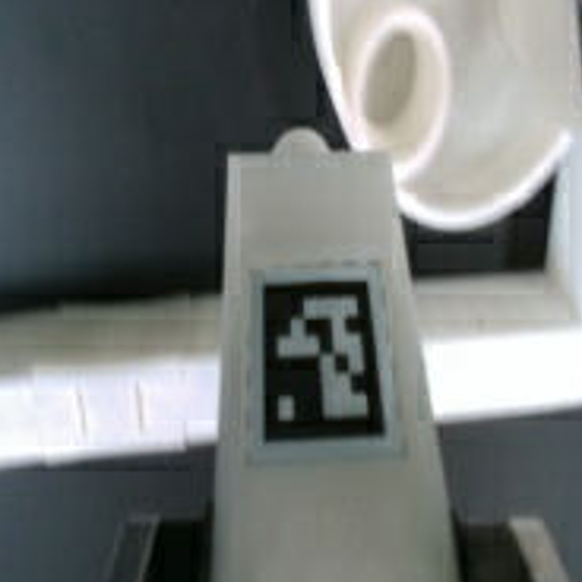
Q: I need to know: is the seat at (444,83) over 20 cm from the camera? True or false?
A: False.
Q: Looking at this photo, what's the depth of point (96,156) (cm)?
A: 18.8 cm.
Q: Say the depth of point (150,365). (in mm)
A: 180 mm.
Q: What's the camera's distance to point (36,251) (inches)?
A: 7.7 in.
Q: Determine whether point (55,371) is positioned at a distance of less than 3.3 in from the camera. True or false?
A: False.
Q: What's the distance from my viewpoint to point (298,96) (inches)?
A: 7.4 in.
